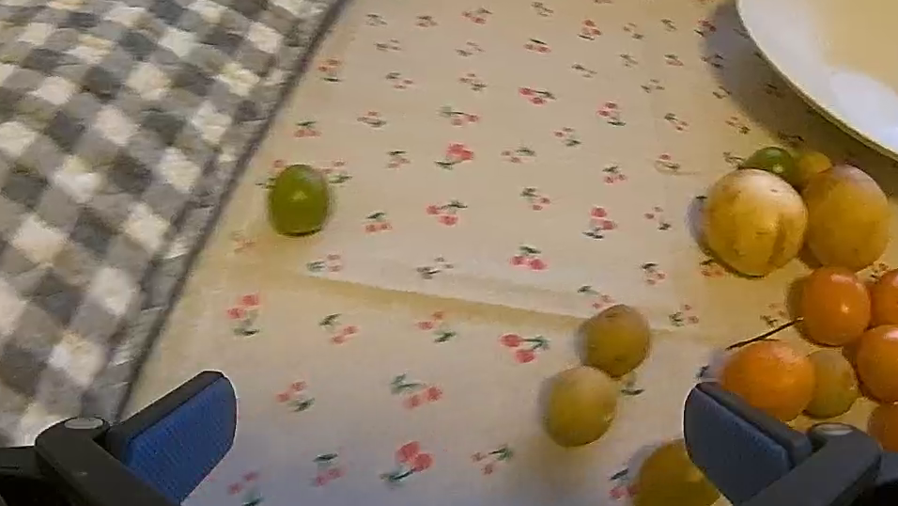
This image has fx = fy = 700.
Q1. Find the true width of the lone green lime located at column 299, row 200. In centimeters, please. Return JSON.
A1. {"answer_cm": 2.8}

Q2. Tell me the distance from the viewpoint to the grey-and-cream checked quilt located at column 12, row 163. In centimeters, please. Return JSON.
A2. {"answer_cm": 22.9}

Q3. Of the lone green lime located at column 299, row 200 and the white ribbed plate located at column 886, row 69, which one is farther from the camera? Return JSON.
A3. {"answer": "white ribbed plate"}

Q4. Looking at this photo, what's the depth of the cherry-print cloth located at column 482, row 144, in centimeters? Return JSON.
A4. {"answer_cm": 34.7}

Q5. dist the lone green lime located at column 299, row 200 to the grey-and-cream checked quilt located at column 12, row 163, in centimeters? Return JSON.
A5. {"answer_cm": 12.1}

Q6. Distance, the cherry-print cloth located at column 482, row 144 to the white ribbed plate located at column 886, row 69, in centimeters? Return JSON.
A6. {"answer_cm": 30.3}

